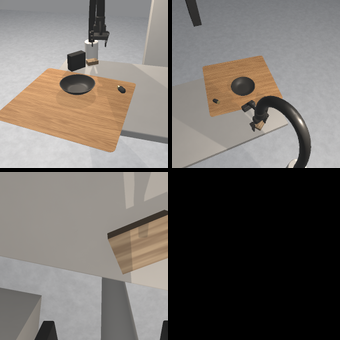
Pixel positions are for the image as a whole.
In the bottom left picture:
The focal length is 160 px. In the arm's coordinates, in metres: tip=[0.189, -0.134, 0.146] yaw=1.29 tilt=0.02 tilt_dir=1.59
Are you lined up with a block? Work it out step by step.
Block: pixel (145, 241)
Where the gripper would land: (106, 267)
Error right in the image ~ 0.035 m
Error up in the image ~ 0.034 m
Image right, in the arm's axes = (cos(yaw), sin(yaw)) = (cos(1.29), sin(1.29)) = (0.277, 0.961)
Image up, in the arm's axes = (-sin(yaw), cos(yaw)) = (-0.961, 0.277)
Move = error right * image right + error up * image up = 0.035 * (0.277, 0.961) + 0.034 * (-0.961, 0.277) = (-0.023, 0.043) m
Goal = tip + move = (0.189, -0.134) + (-0.023, 0.043) = (0.166, -0.091) m
Length of the move = sqrt((-0.023)**2 + 0.043**2) = 0.049 m
Lined up (within 0.02 m)? 0.049 >= 0.02, so no
